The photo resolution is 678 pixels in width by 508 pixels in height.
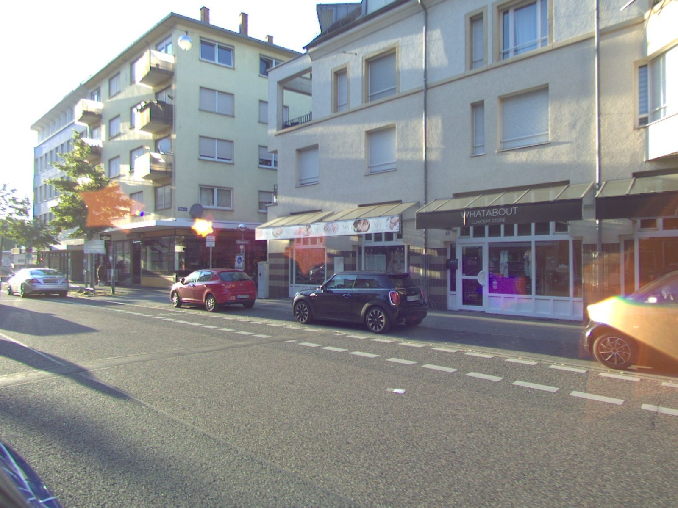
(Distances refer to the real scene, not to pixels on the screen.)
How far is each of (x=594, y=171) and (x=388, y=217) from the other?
19.1 feet

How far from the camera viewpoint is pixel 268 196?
29.5 meters

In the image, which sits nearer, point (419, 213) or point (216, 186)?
point (419, 213)

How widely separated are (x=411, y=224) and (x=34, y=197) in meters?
49.1

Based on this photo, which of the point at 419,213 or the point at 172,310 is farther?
the point at 172,310

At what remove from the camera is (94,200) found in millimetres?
23368

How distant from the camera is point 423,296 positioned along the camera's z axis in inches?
410

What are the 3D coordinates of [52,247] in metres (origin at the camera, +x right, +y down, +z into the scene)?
(-25.06, -0.57, 37.57)

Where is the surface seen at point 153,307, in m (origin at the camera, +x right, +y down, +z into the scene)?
(-7.25, 2.04, 16.70)

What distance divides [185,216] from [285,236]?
472 inches

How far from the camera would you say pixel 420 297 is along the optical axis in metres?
10.2

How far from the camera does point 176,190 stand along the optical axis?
26.2m

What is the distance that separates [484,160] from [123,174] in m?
27.6

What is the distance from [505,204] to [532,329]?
415 centimetres

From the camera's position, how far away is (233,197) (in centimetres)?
2799

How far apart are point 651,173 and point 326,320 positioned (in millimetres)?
8799

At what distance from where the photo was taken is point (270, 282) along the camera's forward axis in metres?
19.7

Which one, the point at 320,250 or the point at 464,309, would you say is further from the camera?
the point at 320,250

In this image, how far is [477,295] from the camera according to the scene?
13246 mm

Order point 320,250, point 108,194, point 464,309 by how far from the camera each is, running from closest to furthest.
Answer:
point 464,309 < point 320,250 < point 108,194

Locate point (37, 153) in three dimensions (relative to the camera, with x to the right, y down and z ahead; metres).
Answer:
(-33.08, -10.81, 47.23)

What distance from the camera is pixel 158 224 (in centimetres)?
2386

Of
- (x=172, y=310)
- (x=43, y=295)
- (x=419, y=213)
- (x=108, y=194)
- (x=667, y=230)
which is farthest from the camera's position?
(x=108, y=194)
